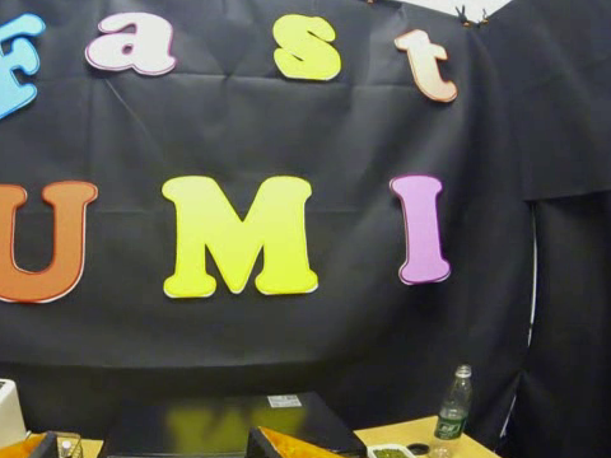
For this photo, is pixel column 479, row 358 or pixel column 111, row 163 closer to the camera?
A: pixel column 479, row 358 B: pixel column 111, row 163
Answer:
B
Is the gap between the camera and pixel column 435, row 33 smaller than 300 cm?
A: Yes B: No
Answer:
A
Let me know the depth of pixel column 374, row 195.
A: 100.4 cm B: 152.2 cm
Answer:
A
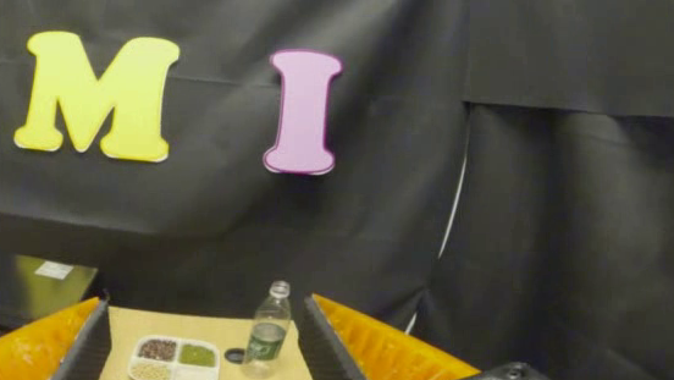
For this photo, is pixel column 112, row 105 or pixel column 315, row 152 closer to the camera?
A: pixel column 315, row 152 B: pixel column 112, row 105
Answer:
B
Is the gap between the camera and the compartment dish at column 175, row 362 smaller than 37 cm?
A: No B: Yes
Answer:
A
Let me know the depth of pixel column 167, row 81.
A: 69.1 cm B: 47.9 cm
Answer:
A
